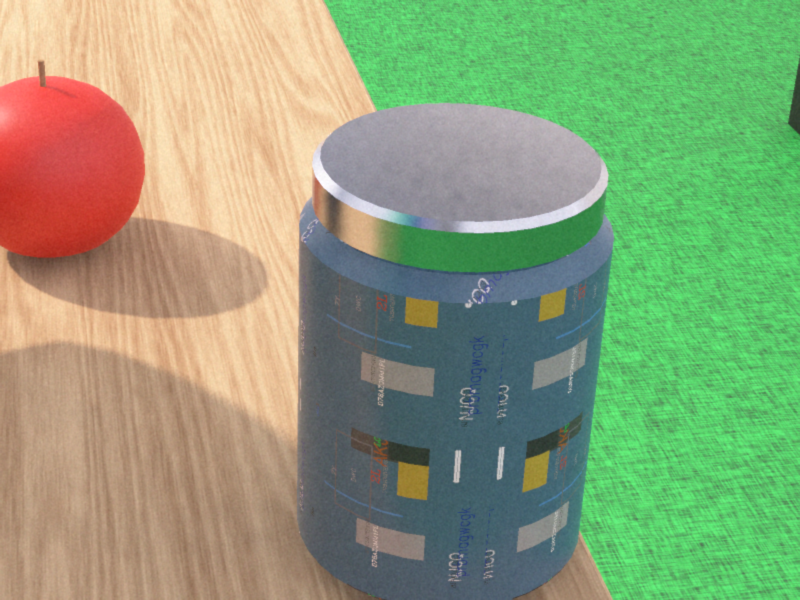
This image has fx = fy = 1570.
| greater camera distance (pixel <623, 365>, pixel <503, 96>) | pixel <503, 96> |
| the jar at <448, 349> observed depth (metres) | 0.40 |
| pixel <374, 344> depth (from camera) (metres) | 0.40 |
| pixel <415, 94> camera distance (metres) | 2.89 |
